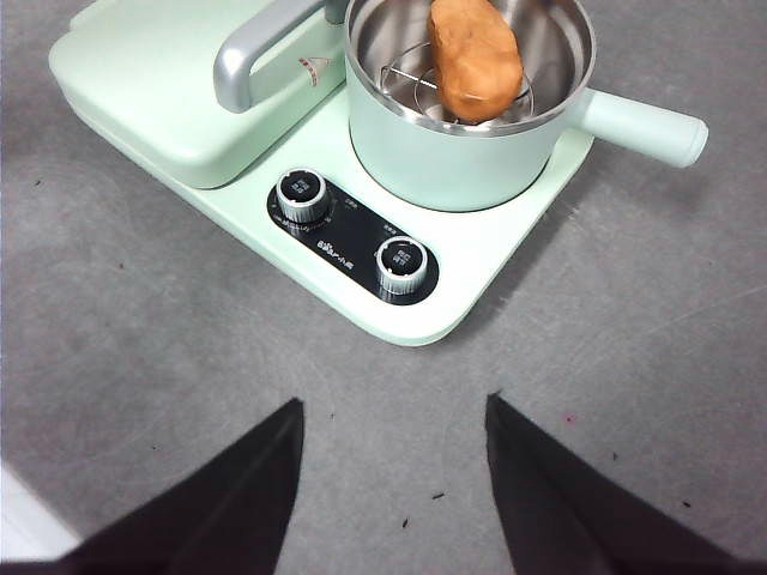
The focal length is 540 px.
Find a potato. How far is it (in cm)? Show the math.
Pixel: (476, 56)
Edges: (434, 64), (518, 51)
Span in the image = sqrt((518 - 434)^2 + (64 - 51)^2) = 85 px
Real span ≈ 5.3 cm
Distance = focal length * real span / span in the image = 540 * 5.3 / 85 = 33.7 cm
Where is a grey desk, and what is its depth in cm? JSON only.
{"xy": [145, 347], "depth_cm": 38.8}
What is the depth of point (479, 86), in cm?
33.7
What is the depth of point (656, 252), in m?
0.44
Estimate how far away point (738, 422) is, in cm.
38.3
